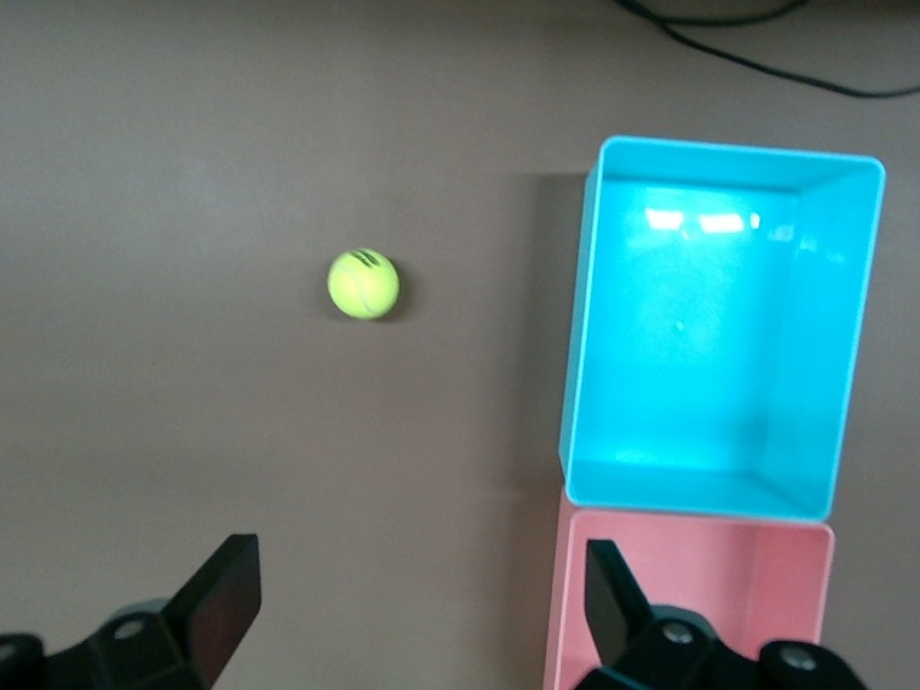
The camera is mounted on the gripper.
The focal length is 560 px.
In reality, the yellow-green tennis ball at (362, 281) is 6.7 centimetres wide.
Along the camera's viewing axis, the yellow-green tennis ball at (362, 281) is 51.8 centimetres out.
